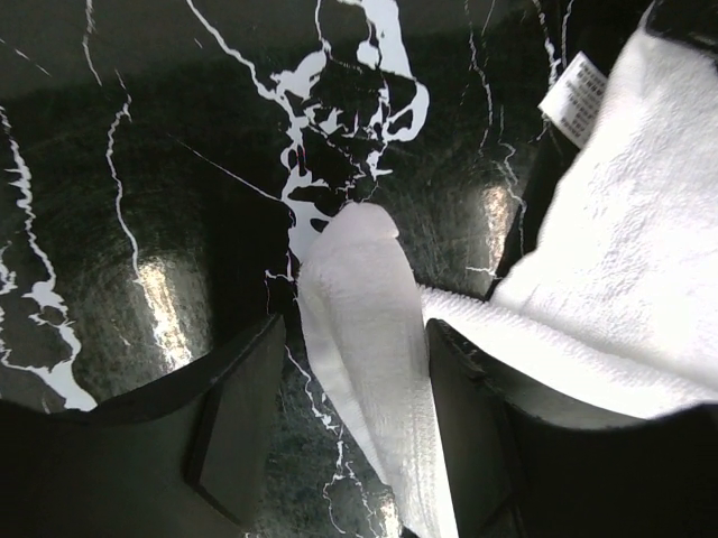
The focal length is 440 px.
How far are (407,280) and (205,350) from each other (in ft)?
0.252

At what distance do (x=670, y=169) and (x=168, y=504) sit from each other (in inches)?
7.62

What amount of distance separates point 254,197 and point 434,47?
0.080 meters

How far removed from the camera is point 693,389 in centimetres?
17.2

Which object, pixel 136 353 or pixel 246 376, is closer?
pixel 246 376

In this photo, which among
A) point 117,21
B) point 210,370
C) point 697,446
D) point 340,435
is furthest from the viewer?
point 340,435

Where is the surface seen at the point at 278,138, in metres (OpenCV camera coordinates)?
(-0.027, -0.045, 0.145)

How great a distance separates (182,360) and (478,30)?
0.156 metres

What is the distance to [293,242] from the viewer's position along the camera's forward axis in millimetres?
154

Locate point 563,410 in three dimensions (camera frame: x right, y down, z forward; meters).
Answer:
(0.034, 0.023, 0.073)

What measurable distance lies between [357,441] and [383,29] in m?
0.149

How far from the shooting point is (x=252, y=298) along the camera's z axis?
156 millimetres

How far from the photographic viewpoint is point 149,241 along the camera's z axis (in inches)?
5.66

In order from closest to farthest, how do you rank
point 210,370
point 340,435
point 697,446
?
point 697,446 < point 210,370 < point 340,435

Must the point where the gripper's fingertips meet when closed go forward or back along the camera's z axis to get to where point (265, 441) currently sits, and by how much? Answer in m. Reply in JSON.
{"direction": "back", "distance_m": 0.028}

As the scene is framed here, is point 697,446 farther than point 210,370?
No

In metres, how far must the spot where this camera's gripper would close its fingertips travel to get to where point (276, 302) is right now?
0.031

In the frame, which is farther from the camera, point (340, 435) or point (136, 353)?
point (340, 435)

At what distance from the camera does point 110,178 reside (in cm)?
13.7

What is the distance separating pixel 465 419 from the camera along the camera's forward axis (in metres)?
0.096

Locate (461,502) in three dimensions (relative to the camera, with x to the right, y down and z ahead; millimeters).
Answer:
(23, 52, 98)

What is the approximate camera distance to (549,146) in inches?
6.57

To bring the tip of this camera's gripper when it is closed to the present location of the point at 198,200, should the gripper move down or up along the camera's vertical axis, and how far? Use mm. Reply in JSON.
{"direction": "up", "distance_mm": 43}

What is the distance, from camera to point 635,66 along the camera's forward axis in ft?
0.500

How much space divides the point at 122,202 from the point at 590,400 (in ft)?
0.603

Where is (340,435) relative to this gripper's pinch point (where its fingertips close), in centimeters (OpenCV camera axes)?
(-0.6, 4.7, 2.8)

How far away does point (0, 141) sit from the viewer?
12.8 centimetres
